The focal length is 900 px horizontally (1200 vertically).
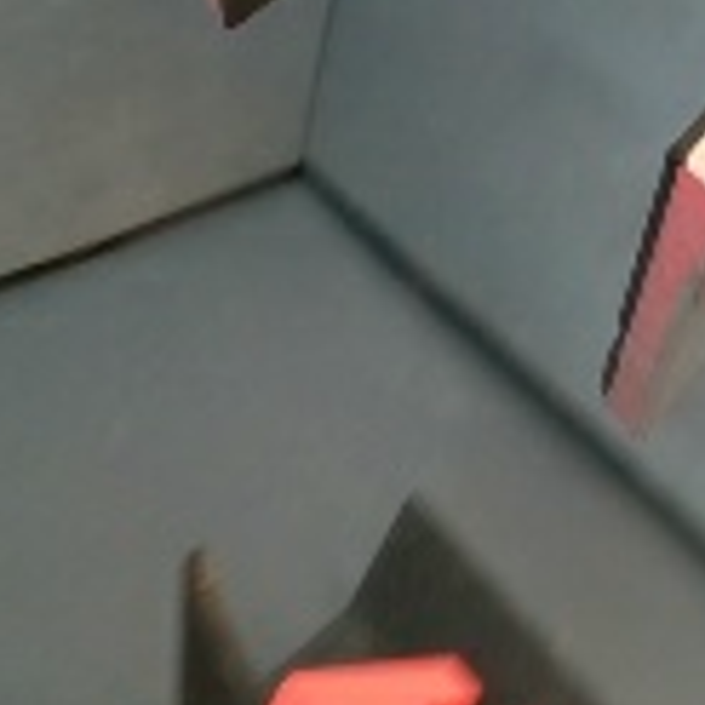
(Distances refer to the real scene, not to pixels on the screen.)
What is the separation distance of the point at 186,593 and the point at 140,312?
202mm

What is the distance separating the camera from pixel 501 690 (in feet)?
0.995

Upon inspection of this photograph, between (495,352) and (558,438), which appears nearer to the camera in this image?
(558,438)

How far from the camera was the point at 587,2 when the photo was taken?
18.82 inches

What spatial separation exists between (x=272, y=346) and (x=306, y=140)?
134 millimetres

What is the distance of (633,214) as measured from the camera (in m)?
0.437

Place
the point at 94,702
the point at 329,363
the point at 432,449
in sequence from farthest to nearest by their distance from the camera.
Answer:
the point at 329,363, the point at 432,449, the point at 94,702

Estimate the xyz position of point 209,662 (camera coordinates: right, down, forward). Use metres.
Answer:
(-0.040, 0.065, 0.252)

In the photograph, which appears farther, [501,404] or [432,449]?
[501,404]

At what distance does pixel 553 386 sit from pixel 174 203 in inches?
8.22

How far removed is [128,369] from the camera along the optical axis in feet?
1.336

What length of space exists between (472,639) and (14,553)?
16.9 cm

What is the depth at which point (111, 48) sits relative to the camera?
46.4cm

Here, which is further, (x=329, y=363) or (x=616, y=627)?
(x=329, y=363)

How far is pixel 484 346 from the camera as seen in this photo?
46.3cm

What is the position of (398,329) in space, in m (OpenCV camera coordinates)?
(0.024, -0.009, 0.460)

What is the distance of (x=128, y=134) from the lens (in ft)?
1.527

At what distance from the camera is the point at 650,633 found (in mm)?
361

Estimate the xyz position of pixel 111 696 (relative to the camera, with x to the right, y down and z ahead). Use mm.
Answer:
(-81, 87, 305)

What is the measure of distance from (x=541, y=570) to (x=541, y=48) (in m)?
0.222

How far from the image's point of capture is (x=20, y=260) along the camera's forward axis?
42.7 centimetres

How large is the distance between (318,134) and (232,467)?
20.3 cm

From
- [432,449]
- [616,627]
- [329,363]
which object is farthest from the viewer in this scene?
[329,363]
